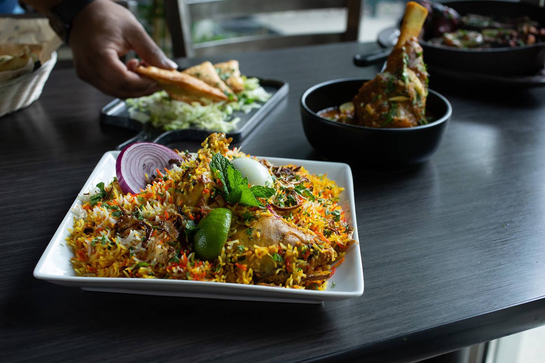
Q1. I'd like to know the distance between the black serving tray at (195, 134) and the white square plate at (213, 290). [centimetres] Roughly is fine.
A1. Roughly 27 cm.

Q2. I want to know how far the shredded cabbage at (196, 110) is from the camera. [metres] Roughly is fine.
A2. Roughly 0.76 m.

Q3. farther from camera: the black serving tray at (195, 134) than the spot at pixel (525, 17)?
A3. No.

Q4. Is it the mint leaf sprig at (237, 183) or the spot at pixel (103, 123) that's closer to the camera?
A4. The mint leaf sprig at (237, 183).

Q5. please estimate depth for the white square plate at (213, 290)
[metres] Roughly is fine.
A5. Roughly 0.49 m.

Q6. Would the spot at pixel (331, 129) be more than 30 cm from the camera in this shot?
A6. Yes.

